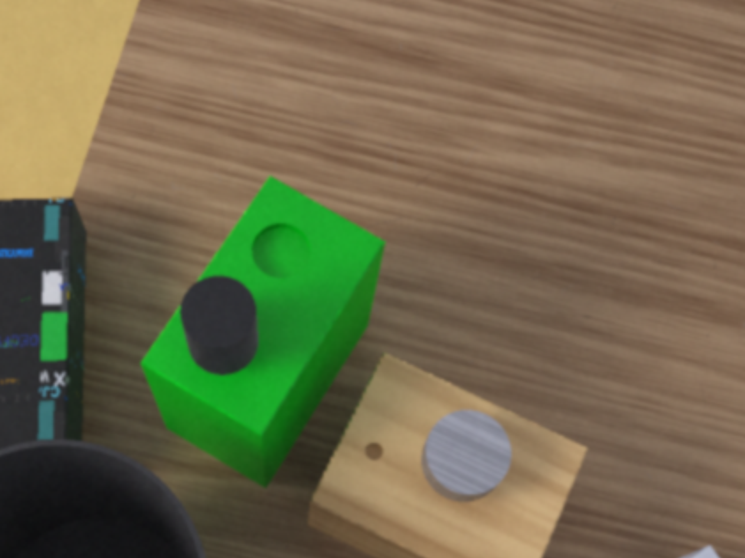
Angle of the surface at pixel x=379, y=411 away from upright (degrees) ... 90
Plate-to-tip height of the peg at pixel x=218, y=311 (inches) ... 1
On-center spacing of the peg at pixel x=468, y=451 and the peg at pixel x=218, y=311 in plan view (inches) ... 3
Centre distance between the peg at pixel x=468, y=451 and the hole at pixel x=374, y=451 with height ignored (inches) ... 1
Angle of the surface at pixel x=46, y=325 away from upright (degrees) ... 90
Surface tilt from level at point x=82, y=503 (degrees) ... 83
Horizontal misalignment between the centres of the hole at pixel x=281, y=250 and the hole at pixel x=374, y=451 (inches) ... 2
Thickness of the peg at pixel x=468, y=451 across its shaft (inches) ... 1
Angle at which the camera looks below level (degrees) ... 70
